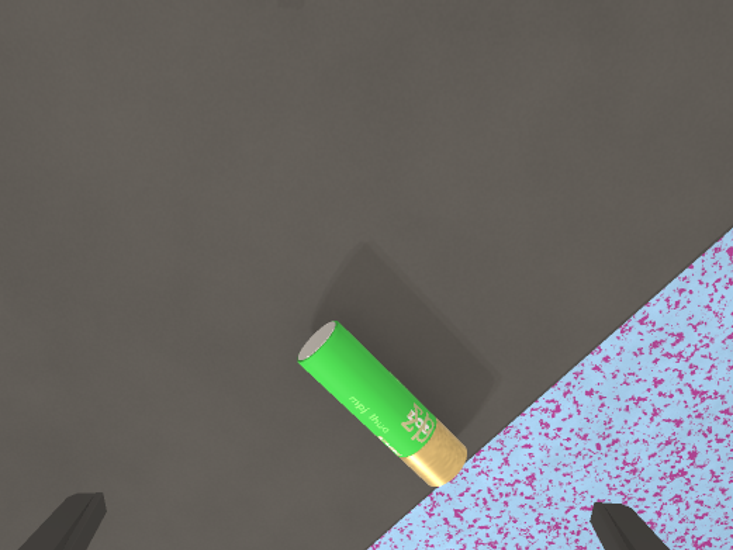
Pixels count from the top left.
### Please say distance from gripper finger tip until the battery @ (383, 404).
That's about 3.9 cm.

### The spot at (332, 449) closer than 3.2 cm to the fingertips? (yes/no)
No

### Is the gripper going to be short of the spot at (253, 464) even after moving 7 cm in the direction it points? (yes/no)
No

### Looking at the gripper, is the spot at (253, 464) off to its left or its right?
From what I can see, left.

